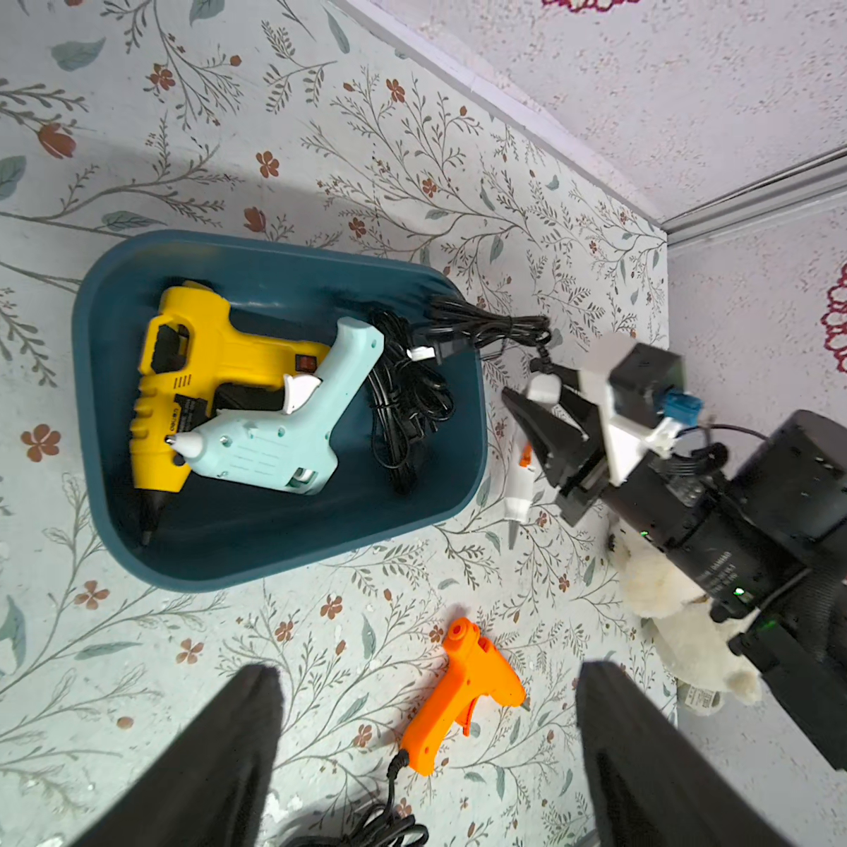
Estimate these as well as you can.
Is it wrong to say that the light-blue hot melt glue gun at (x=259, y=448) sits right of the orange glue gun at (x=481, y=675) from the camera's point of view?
yes
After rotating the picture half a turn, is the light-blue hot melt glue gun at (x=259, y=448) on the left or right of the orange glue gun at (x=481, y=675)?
right
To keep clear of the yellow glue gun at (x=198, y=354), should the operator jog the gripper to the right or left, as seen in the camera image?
right
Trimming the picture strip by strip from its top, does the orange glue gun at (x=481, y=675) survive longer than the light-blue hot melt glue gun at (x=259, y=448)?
yes
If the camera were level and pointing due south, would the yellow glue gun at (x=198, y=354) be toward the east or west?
east
